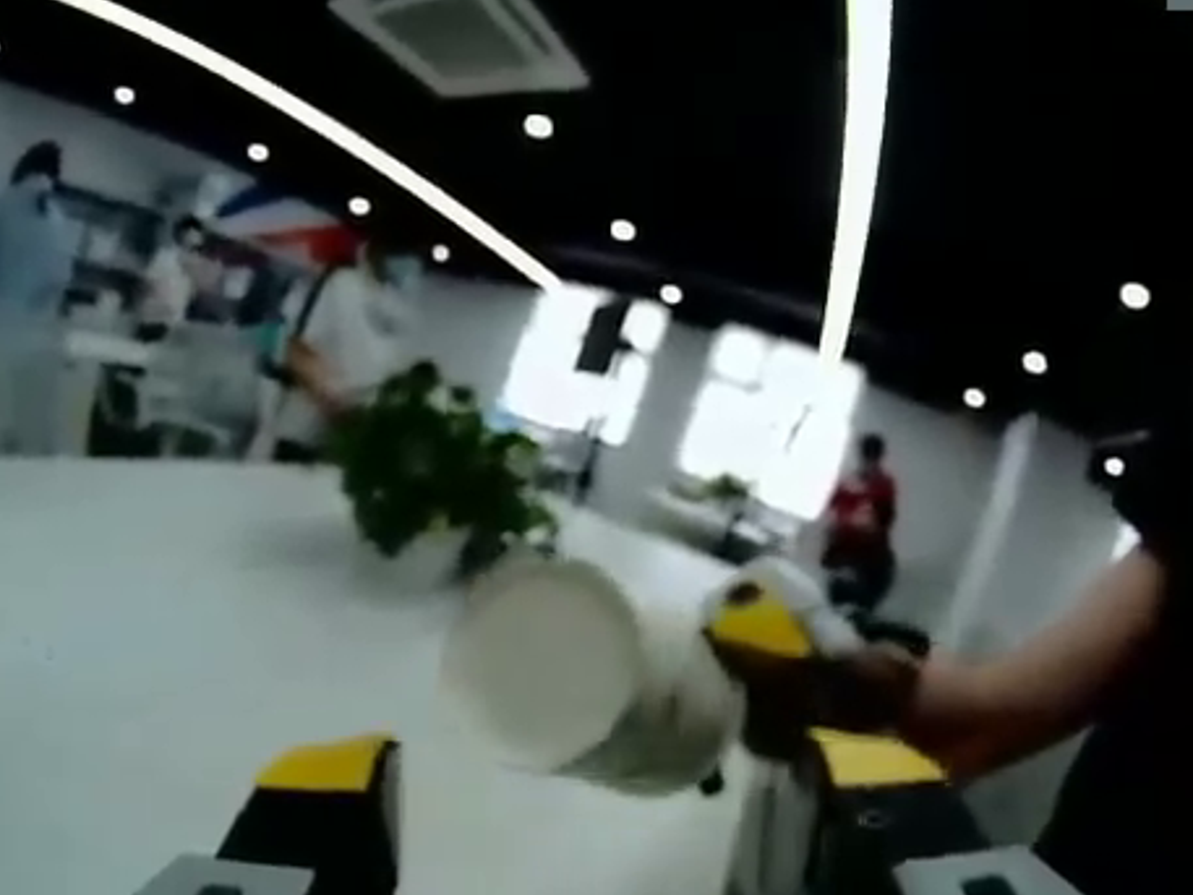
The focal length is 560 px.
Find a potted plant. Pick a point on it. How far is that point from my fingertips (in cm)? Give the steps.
Where the fingertips would meet: at (572, 720), depth ≈ 12.4 cm
Potted plant: at (432, 476), depth ≈ 72.7 cm
Forward = object depth - fingertip depth = 72.7 - 12.4 = 60.3 cm
Right of the fingertips ≈ -20.0 cm
Down from the fingertips ≈ -9.0 cm
Distance = sqrt(forward^2 + right^2 + down^2) = sqrt(60.3^2 + (-20.0)^2 + (-9.0)^2) = 64.2 cm
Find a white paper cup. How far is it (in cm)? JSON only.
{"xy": [599, 687], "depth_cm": 11.8}
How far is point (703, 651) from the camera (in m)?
0.159
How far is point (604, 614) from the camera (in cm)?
12.7
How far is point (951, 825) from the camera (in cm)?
6.2
